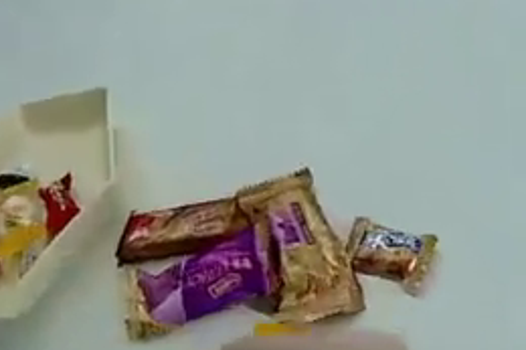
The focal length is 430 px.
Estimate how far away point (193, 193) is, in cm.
25.7
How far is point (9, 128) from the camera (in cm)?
32.5
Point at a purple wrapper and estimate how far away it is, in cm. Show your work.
Location: (215, 280)
Edges: (196, 255), (218, 310)
Apparent size = √((218 − 196)² + (310 − 255)²) = 59 px
Actual size ≈ 2.9 cm
Depth = focal length × actual size ÷ apparent size = 430 × 2.9 ÷ 59 = 21.1 cm
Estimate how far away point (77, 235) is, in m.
0.23
